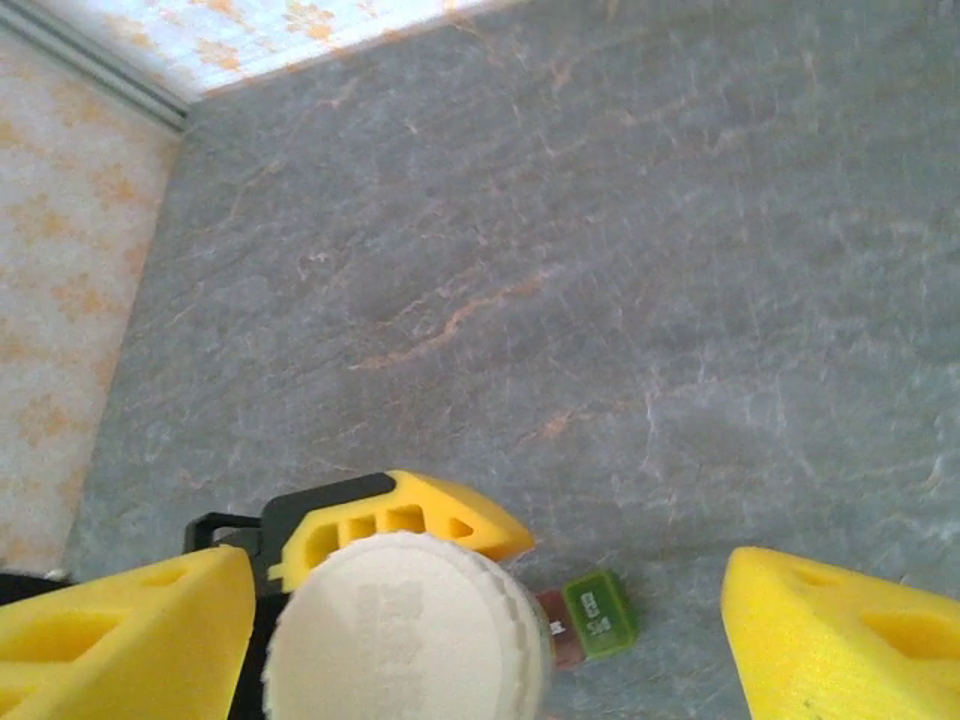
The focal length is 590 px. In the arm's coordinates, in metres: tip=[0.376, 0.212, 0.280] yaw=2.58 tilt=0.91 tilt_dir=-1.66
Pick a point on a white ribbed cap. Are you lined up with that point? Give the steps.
White ribbed cap: at (405, 629)
Spot straight below the gripper: (489, 575)
Error right in the image ~ -0.012 m
Error up in the image ~ -0.009 m
Image right, in the arm's axes = (cos(yaw), sin(yaw)) = (cos(2.58), sin(2.58)) = (-0.846, 0.533)
Image up, in the arm's axes = (-sin(yaw), cos(yaw)) = (-0.533, -0.846)
Move = error right * image right + error up * image up = -0.012 * (-0.846, 0.533) + (-0.009) * (-0.533, -0.846) = (0.015, 0.001) m
New position = tip + move = (0.376, 0.212) + (0.015, 0.001) = (0.391, 0.213) m
Distance to move = sqrt(0.015**2 + 0.001**2) = 0.015 m
Lined up (within 0.02 m)? 0.015 < 0.02, so yes
